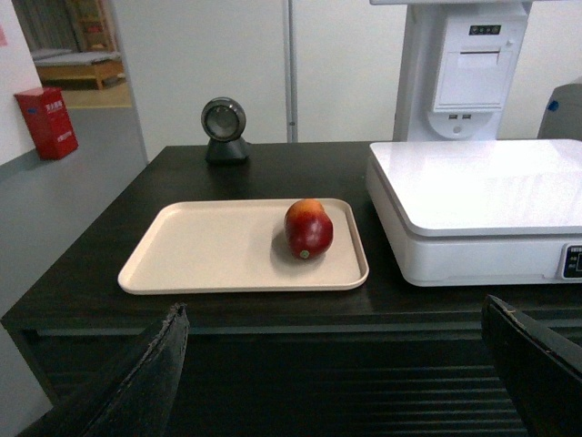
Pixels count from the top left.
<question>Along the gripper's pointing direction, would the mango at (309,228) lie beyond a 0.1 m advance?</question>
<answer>Yes</answer>
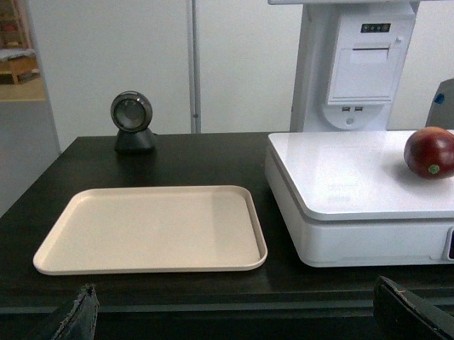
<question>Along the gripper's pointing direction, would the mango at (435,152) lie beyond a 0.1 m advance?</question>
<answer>Yes</answer>
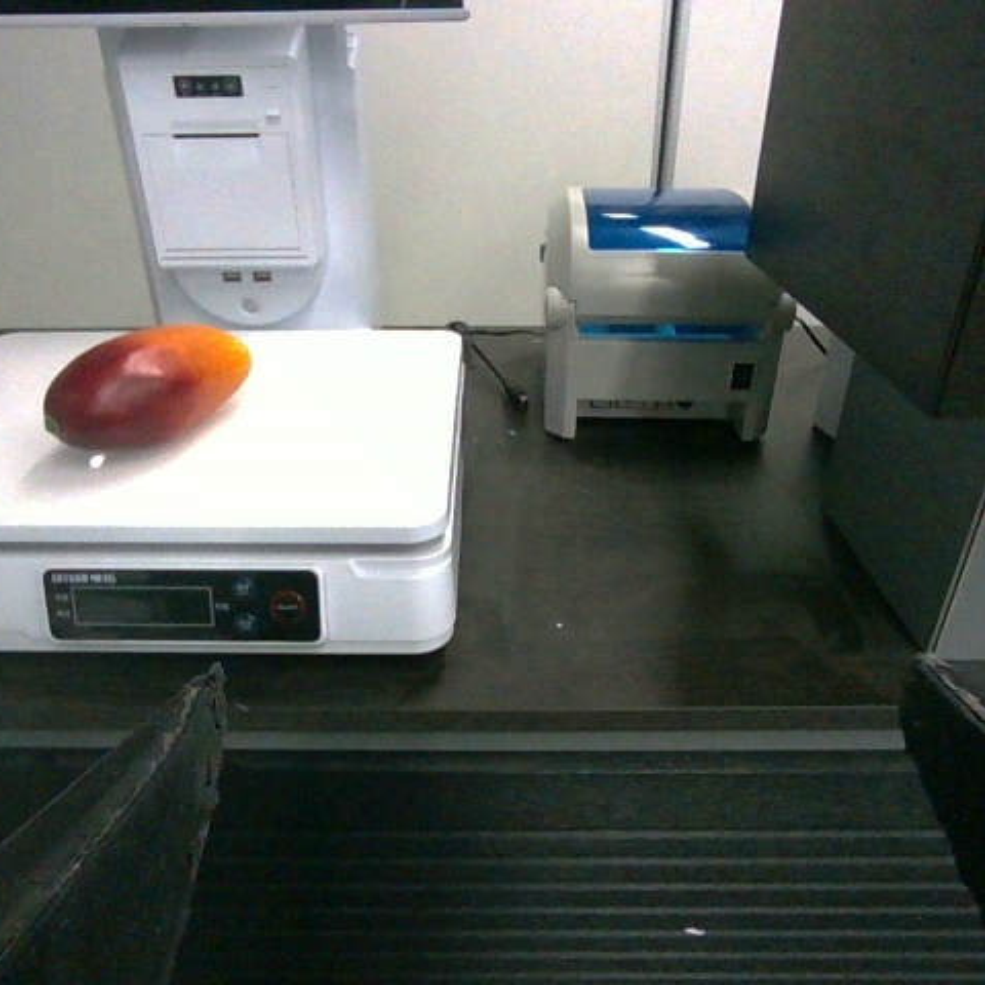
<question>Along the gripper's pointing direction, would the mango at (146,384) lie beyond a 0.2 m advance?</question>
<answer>Yes</answer>
